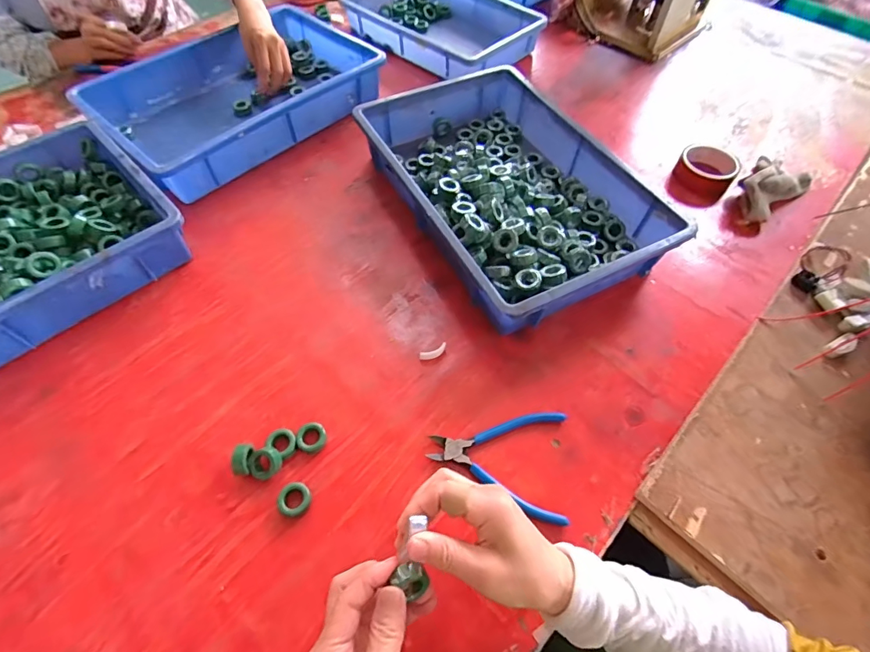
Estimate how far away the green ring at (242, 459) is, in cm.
43.9
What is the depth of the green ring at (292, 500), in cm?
42.6
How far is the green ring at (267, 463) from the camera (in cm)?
43.9
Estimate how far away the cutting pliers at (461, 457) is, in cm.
45.7
